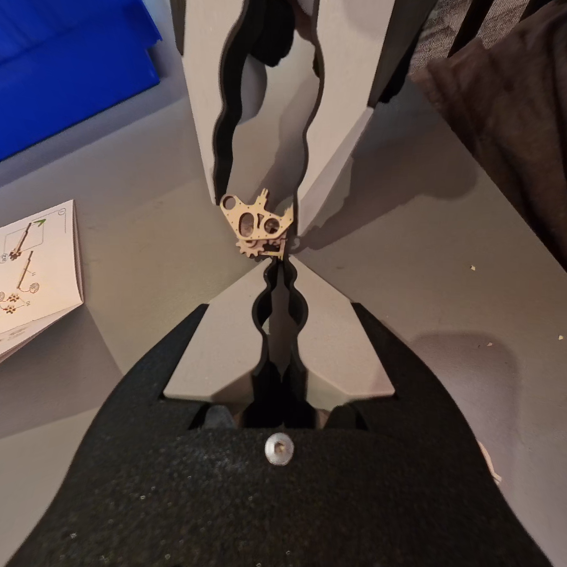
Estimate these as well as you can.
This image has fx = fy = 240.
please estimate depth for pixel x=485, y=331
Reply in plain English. 5.0 inches or so.
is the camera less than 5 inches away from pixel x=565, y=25 No
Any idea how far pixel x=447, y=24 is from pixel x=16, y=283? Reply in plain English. I get 63.2 inches.
